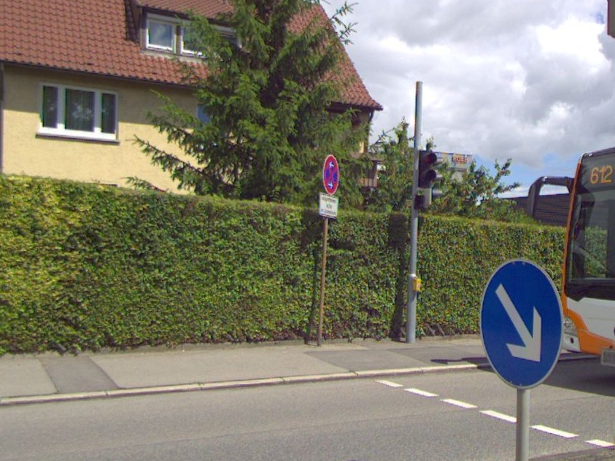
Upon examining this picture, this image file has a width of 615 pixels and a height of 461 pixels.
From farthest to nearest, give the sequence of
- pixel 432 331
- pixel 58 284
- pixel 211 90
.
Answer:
pixel 211 90
pixel 432 331
pixel 58 284

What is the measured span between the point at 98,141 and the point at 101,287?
13.5 m

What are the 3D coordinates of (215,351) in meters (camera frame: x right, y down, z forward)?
(-1.24, 1.60, 10.09)

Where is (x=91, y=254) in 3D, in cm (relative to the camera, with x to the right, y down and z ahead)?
(-281, 32, 993)

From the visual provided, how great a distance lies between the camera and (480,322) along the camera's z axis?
3.72 metres

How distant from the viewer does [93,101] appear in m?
22.7

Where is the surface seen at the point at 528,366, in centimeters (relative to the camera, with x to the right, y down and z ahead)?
(303, 179, 951)

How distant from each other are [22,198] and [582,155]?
730 centimetres

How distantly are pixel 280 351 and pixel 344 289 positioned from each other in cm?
187

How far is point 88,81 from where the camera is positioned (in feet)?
74.1

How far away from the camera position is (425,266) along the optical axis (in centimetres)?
1236

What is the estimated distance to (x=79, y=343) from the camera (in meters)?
9.94

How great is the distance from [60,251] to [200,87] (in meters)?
5.43

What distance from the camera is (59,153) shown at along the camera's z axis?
72.8ft

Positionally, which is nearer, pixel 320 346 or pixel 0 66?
pixel 320 346

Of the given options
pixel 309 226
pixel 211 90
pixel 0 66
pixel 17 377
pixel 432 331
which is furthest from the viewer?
pixel 0 66

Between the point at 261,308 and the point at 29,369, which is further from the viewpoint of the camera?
the point at 261,308

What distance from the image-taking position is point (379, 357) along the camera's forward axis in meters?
10.00

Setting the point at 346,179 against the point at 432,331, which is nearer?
the point at 432,331

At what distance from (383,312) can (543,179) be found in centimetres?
380

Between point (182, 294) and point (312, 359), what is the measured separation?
2.17 meters

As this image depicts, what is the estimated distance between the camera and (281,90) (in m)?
13.1

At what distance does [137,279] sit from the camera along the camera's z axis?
33.4 feet
